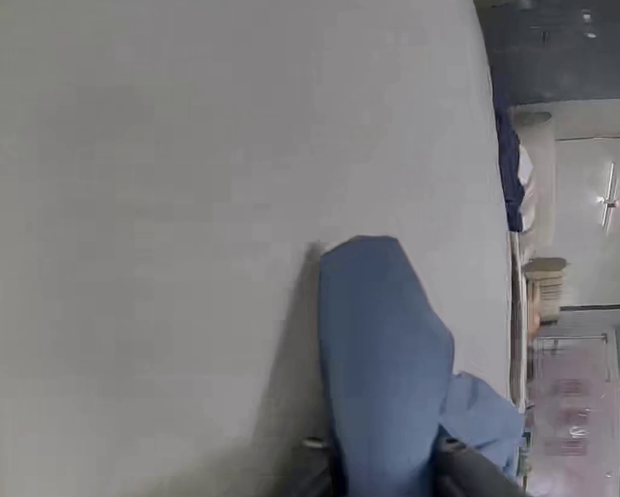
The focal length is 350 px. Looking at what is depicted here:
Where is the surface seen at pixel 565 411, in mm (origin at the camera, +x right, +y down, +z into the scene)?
(4090, 2663, 4167)

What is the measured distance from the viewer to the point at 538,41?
205.2 cm

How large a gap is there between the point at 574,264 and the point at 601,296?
1.114 metres

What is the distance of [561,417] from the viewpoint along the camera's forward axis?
13.587ft

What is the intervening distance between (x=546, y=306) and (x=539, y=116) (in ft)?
11.845

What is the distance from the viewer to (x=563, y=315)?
4864 mm

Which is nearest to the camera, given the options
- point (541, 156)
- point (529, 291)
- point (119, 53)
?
point (119, 53)

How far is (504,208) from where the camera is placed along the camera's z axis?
0.830 m

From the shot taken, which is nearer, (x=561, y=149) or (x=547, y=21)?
(x=547, y=21)

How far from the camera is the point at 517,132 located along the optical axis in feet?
8.368

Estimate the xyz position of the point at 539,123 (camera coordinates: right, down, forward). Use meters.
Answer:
(1.900, -1.144, 2.430)

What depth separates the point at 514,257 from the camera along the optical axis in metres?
1.987

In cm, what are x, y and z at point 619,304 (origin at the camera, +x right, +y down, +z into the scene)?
(507.4, 83.7, 410.6)

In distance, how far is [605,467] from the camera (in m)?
3.154

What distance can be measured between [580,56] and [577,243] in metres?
2.532

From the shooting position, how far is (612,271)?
361.9 cm

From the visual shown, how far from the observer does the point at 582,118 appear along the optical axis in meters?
2.352

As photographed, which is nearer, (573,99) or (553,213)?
(573,99)

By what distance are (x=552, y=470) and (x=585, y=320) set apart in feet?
9.080

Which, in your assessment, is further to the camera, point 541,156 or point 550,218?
point 550,218

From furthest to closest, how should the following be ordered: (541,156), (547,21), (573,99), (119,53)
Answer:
1. (541,156)
2. (573,99)
3. (547,21)
4. (119,53)

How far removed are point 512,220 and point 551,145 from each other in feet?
7.848

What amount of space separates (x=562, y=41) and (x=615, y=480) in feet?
19.314
